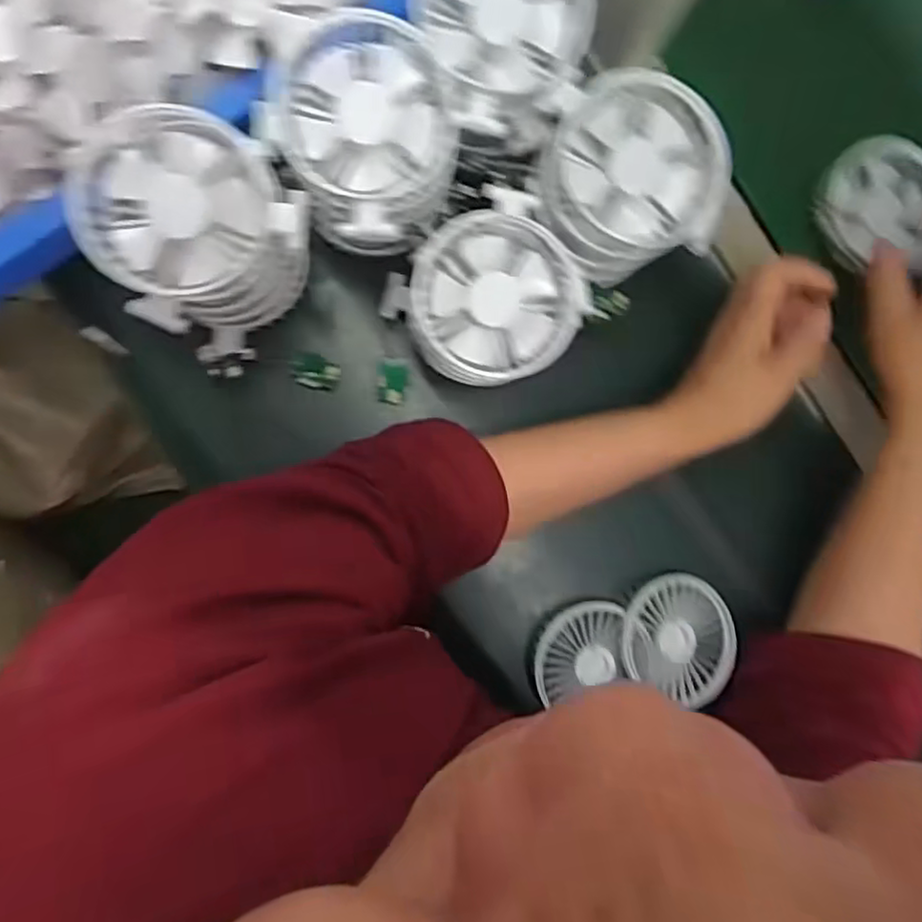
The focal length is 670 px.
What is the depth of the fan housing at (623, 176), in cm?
38.4
